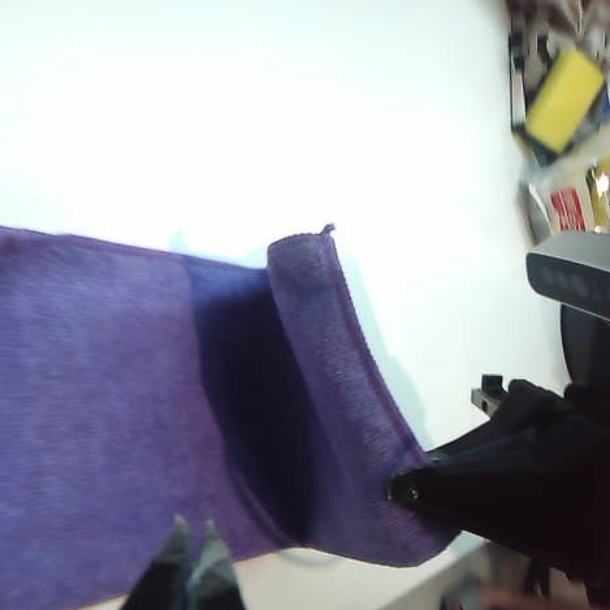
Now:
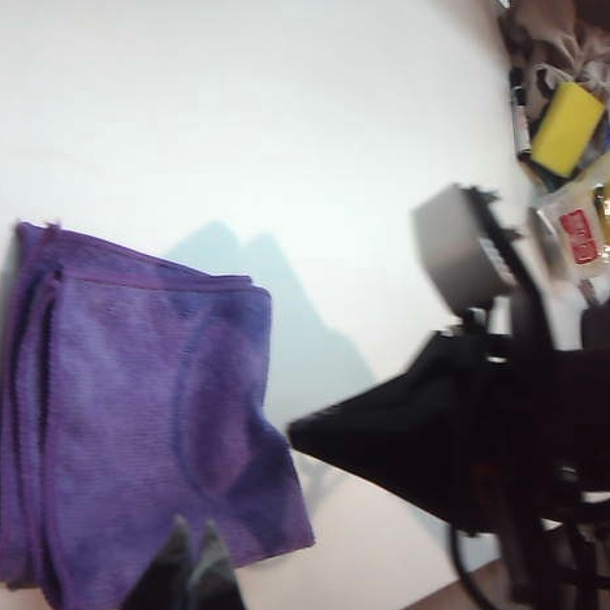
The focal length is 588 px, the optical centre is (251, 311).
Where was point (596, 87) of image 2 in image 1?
[597, 57]
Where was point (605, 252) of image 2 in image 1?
hidden
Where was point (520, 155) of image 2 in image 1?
[515, 127]
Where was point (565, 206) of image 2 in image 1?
[557, 183]
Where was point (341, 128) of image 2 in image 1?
[335, 99]
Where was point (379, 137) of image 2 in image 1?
[374, 109]
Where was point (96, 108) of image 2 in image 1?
[59, 79]
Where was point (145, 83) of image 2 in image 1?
[116, 49]
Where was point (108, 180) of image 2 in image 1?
[72, 165]
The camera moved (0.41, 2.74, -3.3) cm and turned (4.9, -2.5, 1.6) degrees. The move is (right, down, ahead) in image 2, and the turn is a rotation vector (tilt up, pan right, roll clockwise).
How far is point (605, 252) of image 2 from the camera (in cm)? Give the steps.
Same point in image 1: hidden, so can't triangulate
Depth ≈ 74.7 cm
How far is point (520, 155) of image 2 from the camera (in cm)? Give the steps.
Same point in image 1: (515, 127)
Lens distortion: small
Corrected for the turn = (515, 127) rotated by (-4.9, 2.5, -1.6) degrees = (535, 170)
Parallax in x = 535 - 520 = 15 px
Pixels from centre = 535 - 251 = 284 px
Depth = (focal length * move right - pixels from centre * move ahead) / parallax = (588 * 0.41 - 284 * (-3.3)) / 15 = (241.08 - (-937.2)) / 15 = 1178.28 / 15 = 78.6 cm
